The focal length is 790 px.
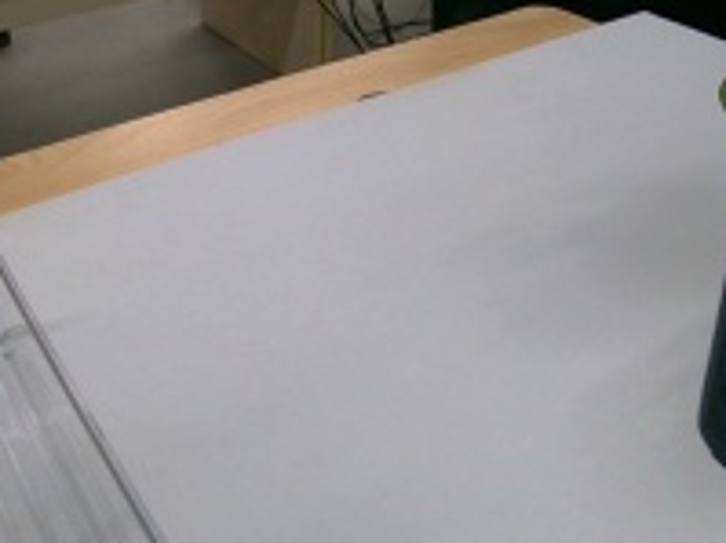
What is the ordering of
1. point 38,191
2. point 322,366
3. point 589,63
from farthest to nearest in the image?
point 589,63 → point 38,191 → point 322,366

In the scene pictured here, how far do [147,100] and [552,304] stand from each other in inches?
65.02

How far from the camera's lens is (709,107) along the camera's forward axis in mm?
549

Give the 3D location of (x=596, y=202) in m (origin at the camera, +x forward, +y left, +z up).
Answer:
(0.454, -0.126, 0.038)

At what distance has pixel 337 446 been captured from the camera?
31.0 cm

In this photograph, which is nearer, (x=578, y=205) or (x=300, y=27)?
(x=578, y=205)

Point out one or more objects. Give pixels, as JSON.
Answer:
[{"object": "clear case", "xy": [31, 541]}]

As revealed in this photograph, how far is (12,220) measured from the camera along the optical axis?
1.355 feet

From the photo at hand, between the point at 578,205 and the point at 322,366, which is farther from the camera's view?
the point at 578,205

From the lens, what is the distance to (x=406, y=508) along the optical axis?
0.954 ft

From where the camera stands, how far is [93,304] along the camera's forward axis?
363 millimetres

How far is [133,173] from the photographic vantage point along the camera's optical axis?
0.455 meters

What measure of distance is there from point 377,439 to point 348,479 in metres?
0.023

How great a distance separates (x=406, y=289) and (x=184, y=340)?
10.9 cm

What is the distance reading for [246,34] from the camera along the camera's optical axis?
205.4 cm

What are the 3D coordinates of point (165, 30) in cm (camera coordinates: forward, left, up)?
(218.5, 56.3, 68.7)

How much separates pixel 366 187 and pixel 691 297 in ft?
0.568

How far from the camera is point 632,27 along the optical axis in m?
0.654
